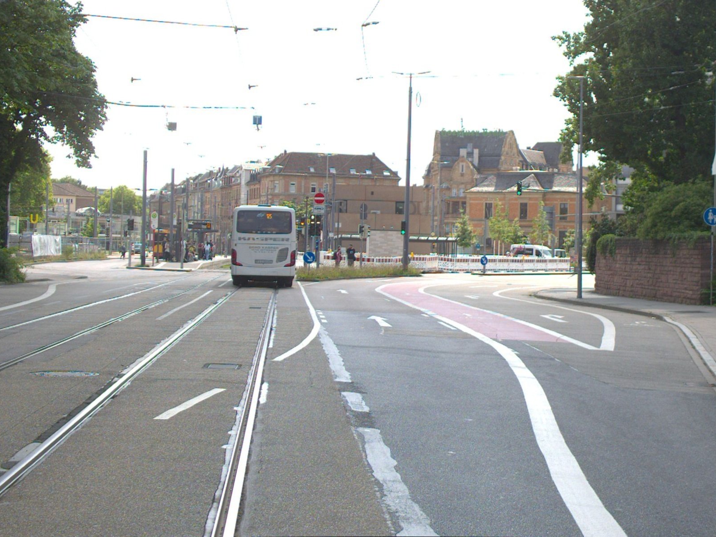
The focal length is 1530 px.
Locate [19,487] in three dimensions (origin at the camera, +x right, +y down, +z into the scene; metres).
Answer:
(-2.16, 1.39, 9.81)

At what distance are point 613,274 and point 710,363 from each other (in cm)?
4142

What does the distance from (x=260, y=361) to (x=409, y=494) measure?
412 inches

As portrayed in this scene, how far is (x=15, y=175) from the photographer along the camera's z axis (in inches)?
2394

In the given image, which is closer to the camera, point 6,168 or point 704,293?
point 704,293

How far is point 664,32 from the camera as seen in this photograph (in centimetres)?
6102

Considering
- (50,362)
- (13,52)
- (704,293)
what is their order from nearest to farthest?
(50,362) < (13,52) < (704,293)

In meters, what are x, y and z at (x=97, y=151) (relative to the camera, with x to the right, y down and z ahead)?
(-10.35, -4.64, 61.07)

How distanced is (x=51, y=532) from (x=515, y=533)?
256 cm

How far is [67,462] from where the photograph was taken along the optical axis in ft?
35.1

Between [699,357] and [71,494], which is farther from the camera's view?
[699,357]

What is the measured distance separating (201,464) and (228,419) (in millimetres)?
2672

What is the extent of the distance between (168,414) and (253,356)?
23.6 ft

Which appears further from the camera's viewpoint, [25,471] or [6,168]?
[6,168]

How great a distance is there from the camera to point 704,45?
61.1 metres

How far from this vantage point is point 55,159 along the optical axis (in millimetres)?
59437

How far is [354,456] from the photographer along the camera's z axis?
11518mm

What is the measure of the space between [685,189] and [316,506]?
48297 mm

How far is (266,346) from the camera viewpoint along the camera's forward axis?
75.6ft

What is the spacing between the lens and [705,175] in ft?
192

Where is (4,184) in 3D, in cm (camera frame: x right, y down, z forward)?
(-1392, -329, 6058)

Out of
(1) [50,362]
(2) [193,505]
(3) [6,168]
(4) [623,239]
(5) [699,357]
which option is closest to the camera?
(2) [193,505]

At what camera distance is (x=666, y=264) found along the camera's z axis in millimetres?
56958
